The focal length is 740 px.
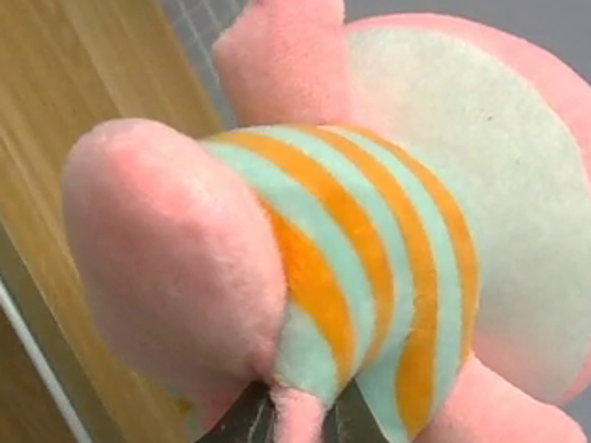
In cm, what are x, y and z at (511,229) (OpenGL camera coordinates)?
(5.0, -0.2, -17.0)

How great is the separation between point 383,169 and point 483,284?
0.142 ft

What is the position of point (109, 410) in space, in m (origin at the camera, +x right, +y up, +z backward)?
(-0.054, -0.055, -0.211)

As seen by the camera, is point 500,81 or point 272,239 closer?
point 272,239

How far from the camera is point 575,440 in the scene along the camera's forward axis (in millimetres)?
165

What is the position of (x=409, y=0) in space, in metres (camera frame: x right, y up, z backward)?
(0.066, 0.126, -0.436)

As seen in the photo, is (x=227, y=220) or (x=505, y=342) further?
(x=505, y=342)

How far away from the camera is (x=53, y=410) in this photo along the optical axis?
0.417m

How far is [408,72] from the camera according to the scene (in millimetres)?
173

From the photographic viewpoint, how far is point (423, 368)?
0.151 meters

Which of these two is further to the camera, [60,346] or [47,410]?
[47,410]

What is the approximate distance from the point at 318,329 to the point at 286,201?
2.3cm

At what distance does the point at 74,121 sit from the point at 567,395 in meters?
0.188

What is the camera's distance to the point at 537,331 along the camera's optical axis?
0.177 metres

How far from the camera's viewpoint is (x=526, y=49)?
17.9 cm

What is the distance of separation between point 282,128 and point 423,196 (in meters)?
0.032

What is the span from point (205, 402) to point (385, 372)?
1.40 inches

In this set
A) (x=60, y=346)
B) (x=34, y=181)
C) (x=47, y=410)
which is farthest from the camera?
(x=47, y=410)

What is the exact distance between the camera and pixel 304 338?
0.121 meters

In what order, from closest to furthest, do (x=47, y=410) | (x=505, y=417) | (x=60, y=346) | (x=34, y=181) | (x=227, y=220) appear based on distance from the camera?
1. (x=227, y=220)
2. (x=505, y=417)
3. (x=60, y=346)
4. (x=34, y=181)
5. (x=47, y=410)

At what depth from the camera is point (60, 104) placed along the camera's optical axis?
0.266 m

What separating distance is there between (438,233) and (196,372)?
2.26 inches

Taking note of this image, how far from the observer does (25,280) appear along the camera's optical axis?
0.694 ft
